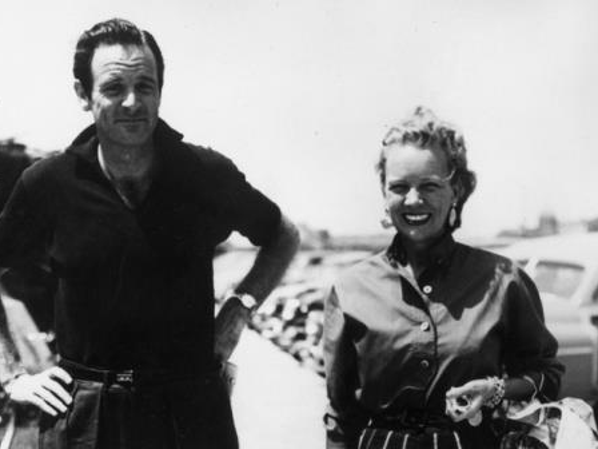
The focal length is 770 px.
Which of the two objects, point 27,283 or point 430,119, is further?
point 27,283

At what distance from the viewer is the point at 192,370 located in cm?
219

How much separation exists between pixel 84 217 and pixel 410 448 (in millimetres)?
1070

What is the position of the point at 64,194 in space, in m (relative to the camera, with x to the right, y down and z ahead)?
(-0.66, -0.08, 2.16)

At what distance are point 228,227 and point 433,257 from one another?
65 cm

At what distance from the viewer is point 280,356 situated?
24.5 ft

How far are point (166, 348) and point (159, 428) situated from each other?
218mm

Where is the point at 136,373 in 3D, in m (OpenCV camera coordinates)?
(-0.45, 0.41, 2.10)

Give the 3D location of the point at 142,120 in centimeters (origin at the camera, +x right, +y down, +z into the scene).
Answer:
(-44, -29, 216)

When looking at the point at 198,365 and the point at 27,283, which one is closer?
the point at 198,365

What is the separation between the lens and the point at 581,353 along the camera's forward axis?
6181mm

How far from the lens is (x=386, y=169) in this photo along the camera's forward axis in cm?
211

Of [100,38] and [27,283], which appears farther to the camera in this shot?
[27,283]

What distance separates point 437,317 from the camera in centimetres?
199

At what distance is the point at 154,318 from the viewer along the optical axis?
2120mm

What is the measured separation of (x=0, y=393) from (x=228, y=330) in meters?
3.52

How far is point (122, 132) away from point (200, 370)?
0.72m

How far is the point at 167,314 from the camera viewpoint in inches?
84.2

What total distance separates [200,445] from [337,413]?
0.40m

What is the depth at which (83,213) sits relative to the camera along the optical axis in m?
2.13

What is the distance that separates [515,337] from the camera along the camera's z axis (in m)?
2.01
